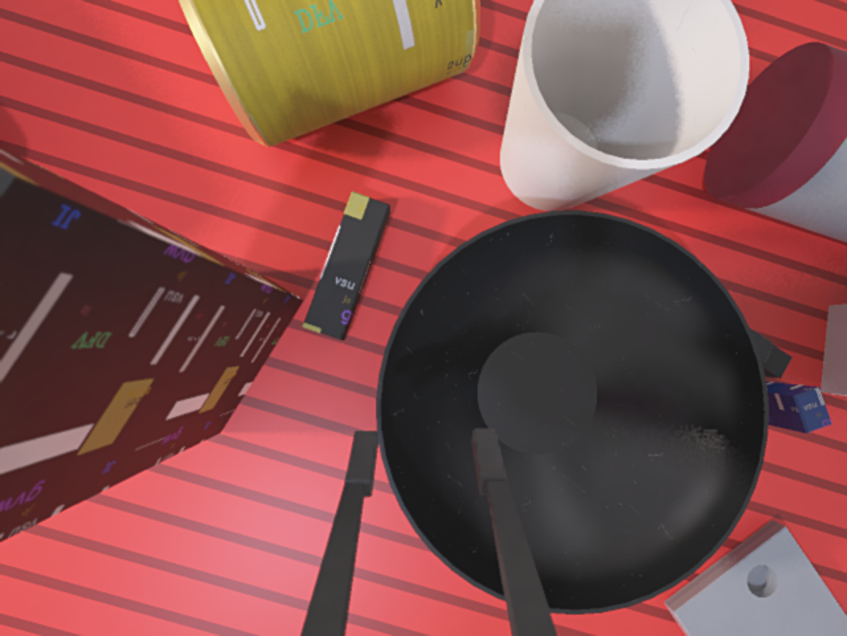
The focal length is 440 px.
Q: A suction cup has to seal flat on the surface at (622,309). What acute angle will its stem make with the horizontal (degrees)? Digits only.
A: 49
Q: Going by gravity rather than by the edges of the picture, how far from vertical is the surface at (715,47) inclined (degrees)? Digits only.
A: 8
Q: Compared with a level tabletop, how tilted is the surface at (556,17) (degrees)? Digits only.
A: 82
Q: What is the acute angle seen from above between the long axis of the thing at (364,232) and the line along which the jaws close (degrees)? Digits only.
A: 70
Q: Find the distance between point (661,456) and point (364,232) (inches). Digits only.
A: 7
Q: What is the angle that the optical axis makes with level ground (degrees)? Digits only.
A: 86
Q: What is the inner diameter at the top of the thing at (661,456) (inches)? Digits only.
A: 6
